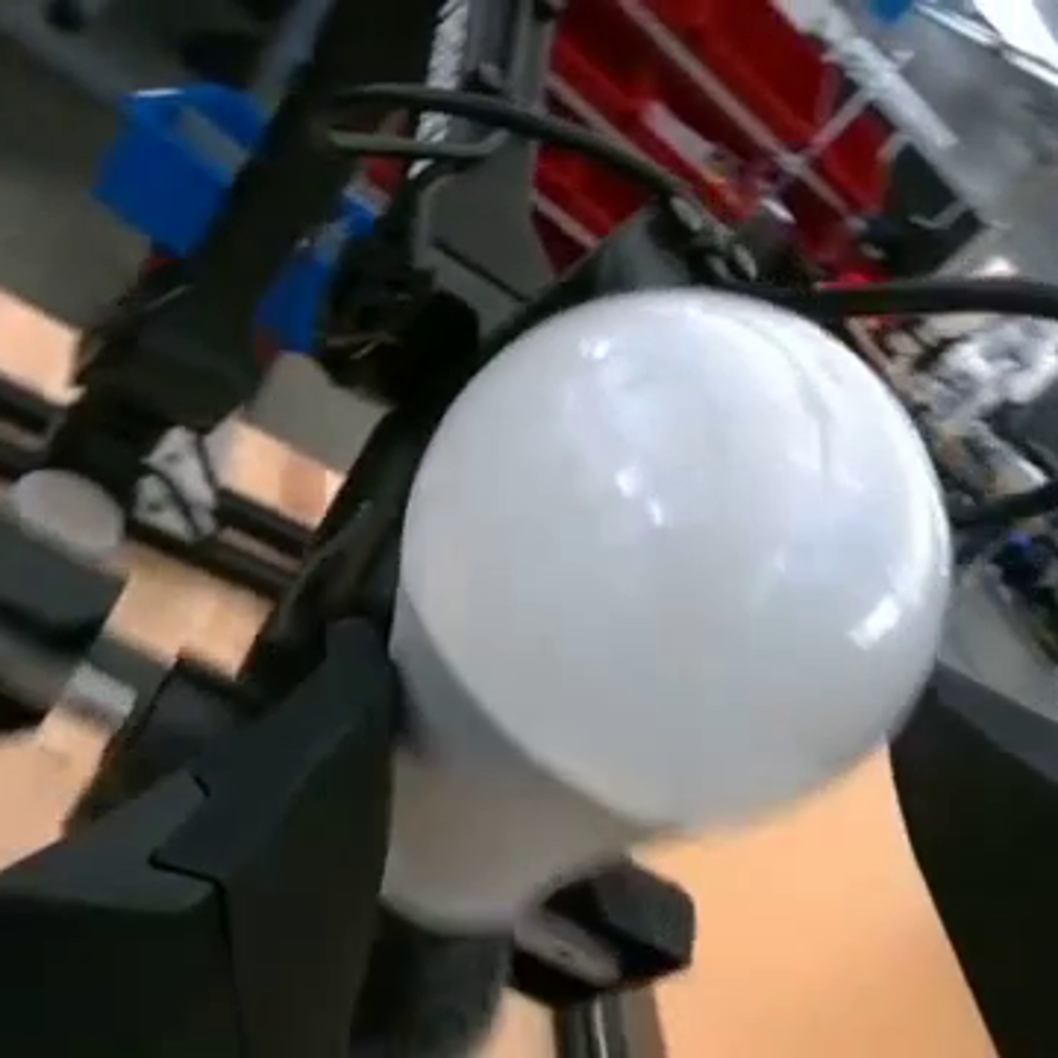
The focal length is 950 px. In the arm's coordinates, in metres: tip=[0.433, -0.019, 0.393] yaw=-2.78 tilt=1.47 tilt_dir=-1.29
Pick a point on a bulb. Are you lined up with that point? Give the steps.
Bulb: pixel (665, 559)
Going straight down, the gripper lands at: (658, 694)
Error right in the picture ≈ -0.017 m
Error up in the picture ≈ -0.011 m (as if seen from straight overhead; perspective puts the point's pixel above the landing spot)
Picture right, in the arm's axes = (cos(yaw), sin(yaw)) = (cos(-2.78), sin(-2.78)) = (-0.935, -0.354)
Picture up, in the arm's axes = (-sin(yaw), cos(yaw)) = (0.354, -0.935)
Move = error right × picture right + error up × picture up = -0.017 × (-0.935, -0.354) + (-0.011) × (0.354, -0.935) = (0.012, 0.016) m
New position = tip + move = (0.433, -0.019) + (0.012, 0.016) = (0.445, -0.003) m
Distance to move = √(0.012² + 0.016²) = 0.02000 m
Lined up (within 0.02 m)? 0.02000 ≥ 0.02, so no
